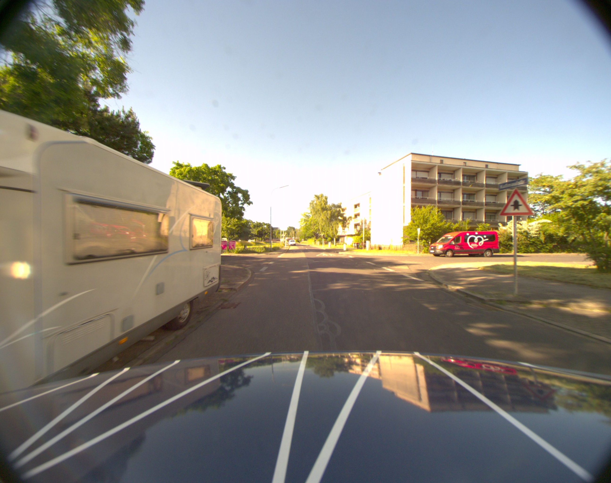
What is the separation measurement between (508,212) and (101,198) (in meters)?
8.25

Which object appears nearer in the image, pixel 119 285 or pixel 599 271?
pixel 119 285

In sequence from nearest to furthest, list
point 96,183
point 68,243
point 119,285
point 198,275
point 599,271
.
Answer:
point 68,243 < point 96,183 < point 119,285 < point 198,275 < point 599,271

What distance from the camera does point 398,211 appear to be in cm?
3072

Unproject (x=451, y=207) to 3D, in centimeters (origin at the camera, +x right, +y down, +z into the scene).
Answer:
(2110, -532, 3133)

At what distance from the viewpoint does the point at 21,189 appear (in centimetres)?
157

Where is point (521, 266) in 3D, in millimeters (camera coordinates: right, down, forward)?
(11447, 1215, 11437)

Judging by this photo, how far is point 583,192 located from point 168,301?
1457 centimetres

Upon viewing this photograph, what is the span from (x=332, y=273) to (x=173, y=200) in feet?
27.1

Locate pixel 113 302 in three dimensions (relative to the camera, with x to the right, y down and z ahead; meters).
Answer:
(-2.12, 0.64, 2.35)

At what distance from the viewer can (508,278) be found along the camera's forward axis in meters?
8.94

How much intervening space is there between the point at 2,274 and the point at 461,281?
11.3m

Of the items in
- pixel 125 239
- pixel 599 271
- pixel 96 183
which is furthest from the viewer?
pixel 599 271

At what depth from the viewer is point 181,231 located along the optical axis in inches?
141

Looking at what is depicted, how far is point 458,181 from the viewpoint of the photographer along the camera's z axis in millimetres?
30705

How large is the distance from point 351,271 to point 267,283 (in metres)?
4.78

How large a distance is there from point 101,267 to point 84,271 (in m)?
0.19

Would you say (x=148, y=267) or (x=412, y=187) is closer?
(x=148, y=267)

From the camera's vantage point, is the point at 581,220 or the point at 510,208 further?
the point at 581,220

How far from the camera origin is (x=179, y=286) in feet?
11.8

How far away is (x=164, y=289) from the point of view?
3.22 m

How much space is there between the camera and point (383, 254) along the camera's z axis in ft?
78.1

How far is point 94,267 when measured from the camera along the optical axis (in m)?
2.19
